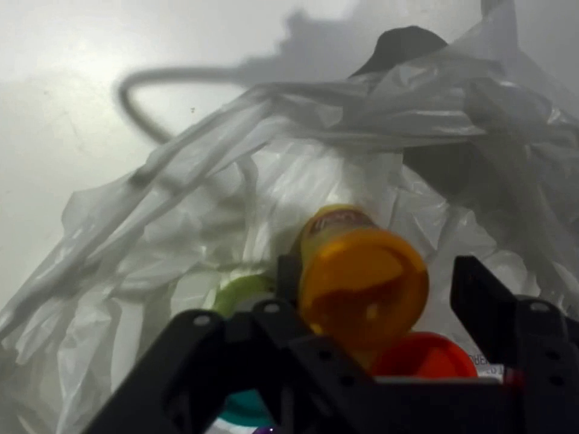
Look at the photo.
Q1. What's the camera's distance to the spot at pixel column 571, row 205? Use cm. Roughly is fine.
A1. 17 cm.

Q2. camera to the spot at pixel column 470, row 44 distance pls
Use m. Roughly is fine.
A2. 0.14 m.

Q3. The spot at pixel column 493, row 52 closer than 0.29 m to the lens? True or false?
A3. True.

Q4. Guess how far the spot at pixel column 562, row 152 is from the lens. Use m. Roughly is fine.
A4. 0.16 m.

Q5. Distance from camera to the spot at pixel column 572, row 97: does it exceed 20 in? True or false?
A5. False.

